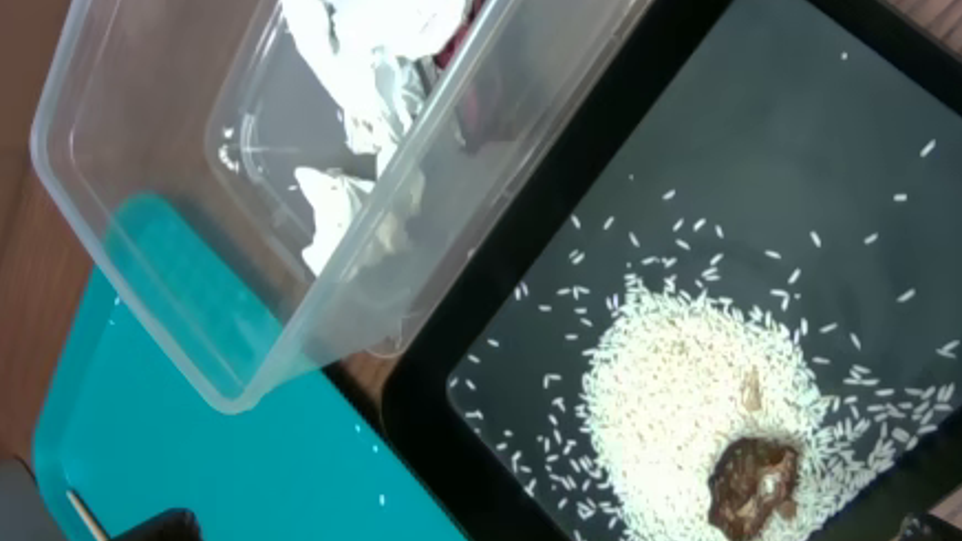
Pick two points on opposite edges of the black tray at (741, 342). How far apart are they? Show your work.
Real size ≈ 20.7 cm
Edges: (526, 188), (947, 491)
Size in the image = sqrt((947 - 526)^2 + (491 - 188)^2) = 519 px
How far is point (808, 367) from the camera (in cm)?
28.4
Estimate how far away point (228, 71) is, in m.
0.404
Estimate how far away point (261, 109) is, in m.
0.409
